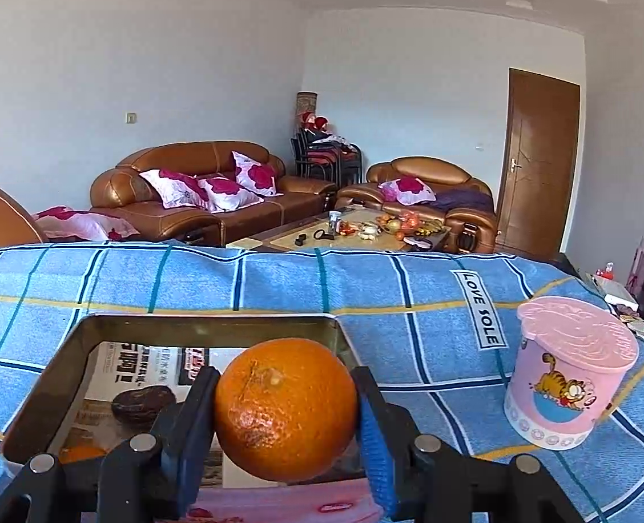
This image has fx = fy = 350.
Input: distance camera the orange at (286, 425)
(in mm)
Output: About 89 mm from the camera.
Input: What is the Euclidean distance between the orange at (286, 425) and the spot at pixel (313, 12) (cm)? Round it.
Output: Best guess: 509 cm.
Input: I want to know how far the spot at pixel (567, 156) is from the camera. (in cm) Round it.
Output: Looks like 321 cm.
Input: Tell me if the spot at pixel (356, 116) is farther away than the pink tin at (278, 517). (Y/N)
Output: Y
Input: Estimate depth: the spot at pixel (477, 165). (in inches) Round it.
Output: Close to 145 in.
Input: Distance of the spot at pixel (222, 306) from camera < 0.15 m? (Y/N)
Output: N
